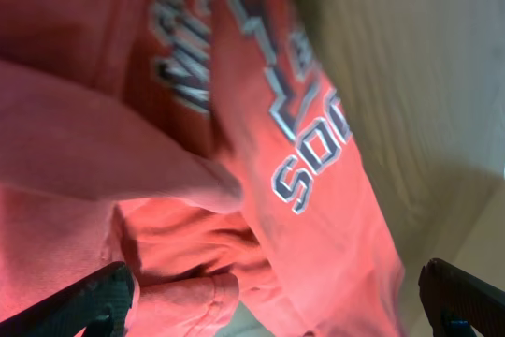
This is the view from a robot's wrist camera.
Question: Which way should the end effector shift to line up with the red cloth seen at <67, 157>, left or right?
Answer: left

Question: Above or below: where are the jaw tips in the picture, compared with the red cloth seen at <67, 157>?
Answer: below

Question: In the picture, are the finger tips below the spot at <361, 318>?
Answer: no

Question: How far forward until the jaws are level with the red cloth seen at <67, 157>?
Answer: 1.3 cm

